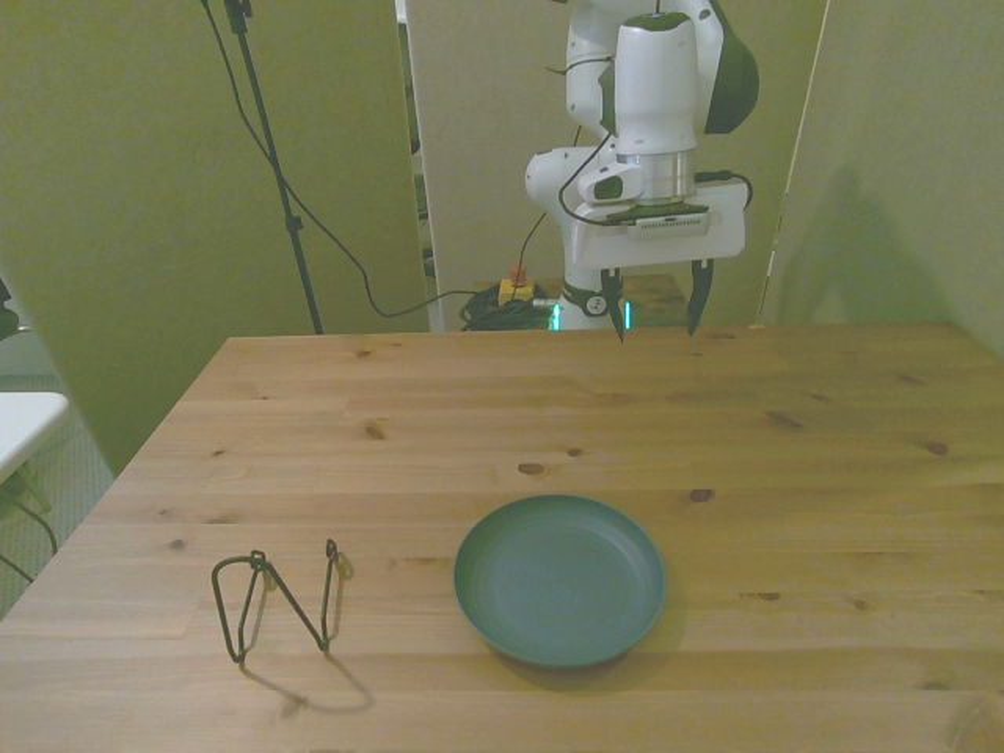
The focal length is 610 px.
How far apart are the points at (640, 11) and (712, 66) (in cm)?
18.9
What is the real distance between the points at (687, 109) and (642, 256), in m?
0.16
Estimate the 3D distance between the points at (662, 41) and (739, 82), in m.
0.13
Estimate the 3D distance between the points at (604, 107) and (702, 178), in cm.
13.5
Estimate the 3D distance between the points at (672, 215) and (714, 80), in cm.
15.3
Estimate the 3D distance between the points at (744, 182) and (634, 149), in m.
0.14
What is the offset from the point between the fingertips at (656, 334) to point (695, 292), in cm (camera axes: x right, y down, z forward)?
3.8, -4.8, -3.7
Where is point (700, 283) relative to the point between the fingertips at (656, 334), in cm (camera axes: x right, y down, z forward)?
4.2, -5.9, -4.2
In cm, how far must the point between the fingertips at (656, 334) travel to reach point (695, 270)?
9.4
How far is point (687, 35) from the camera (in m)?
0.59
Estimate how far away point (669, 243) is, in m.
0.70
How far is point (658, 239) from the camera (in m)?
0.69
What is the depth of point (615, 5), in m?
0.80
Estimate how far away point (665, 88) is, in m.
0.60
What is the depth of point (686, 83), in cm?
60.6
